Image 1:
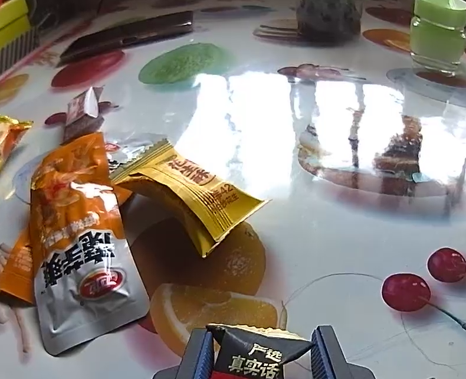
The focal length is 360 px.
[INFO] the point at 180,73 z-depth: 30.0 cm.
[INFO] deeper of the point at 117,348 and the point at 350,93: The point at 350,93.
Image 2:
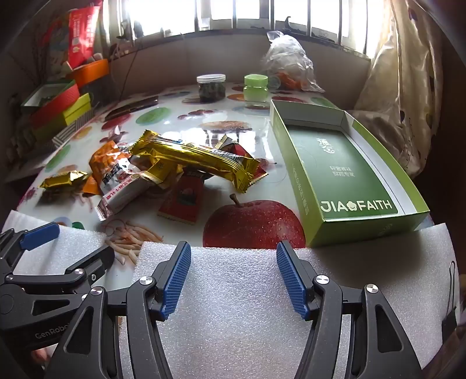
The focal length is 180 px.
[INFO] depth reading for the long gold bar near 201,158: 15.6 cm.
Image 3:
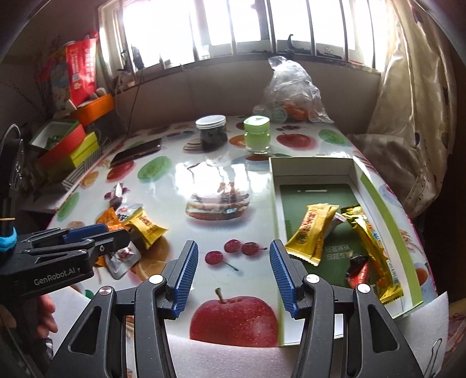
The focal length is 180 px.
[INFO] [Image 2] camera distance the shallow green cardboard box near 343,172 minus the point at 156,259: 6.5 cm.
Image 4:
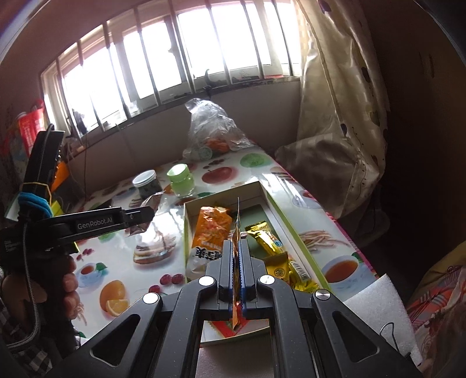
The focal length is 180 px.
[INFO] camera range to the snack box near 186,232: 26.9 cm.
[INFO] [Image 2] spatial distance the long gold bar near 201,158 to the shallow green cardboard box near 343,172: 16.7 cm.
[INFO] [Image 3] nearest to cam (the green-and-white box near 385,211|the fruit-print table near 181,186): The green-and-white box.
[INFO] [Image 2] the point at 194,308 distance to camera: 9.8 cm.
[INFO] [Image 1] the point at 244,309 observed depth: 13.5 cm.
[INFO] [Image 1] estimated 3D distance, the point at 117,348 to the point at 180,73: 23.5 cm.
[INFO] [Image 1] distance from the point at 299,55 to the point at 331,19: 6.3 cm.
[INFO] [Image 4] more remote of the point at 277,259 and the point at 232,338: The point at 277,259.
